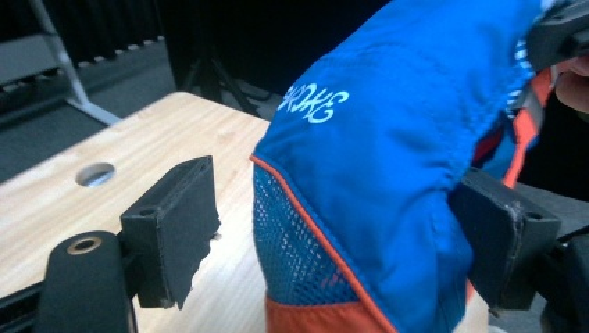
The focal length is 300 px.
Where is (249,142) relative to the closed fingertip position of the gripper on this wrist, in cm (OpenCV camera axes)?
(-8.6, -4.9, 39.3)

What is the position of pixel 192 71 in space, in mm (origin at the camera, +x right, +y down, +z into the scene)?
(-509, -476, 1496)

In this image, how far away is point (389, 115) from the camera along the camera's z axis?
0.064m

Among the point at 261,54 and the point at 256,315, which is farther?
the point at 261,54

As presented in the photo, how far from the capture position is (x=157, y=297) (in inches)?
3.48

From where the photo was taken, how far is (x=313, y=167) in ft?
0.218

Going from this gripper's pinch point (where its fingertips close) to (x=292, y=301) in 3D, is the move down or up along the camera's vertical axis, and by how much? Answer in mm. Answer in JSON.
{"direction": "down", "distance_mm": 23}

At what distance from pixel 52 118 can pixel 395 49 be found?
6.508 feet

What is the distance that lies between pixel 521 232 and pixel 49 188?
0.513 metres

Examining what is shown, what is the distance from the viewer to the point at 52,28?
1.362m

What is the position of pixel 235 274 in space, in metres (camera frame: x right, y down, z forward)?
(-0.064, 0.117, 0.328)

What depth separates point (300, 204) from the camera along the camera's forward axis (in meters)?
0.066

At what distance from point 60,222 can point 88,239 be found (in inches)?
14.59

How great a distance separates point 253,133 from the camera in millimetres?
524

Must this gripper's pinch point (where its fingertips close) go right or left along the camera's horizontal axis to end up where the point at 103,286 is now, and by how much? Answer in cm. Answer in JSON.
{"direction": "left", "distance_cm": 5.1}

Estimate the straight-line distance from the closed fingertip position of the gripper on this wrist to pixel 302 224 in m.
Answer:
0.049

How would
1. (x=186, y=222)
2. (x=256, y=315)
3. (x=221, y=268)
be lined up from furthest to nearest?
1. (x=221, y=268)
2. (x=256, y=315)
3. (x=186, y=222)

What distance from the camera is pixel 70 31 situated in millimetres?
1865

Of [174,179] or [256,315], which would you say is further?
[256,315]

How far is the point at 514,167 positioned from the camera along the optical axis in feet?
0.328

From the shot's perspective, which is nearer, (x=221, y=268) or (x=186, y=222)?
(x=186, y=222)

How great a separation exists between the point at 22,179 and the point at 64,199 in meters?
0.081

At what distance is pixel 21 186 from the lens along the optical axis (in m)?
0.407

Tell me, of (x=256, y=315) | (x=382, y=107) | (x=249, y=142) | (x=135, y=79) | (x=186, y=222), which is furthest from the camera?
(x=135, y=79)

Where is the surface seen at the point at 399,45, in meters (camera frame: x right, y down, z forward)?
(0.026, -0.030, 0.075)

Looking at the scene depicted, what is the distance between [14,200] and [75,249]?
0.437 meters
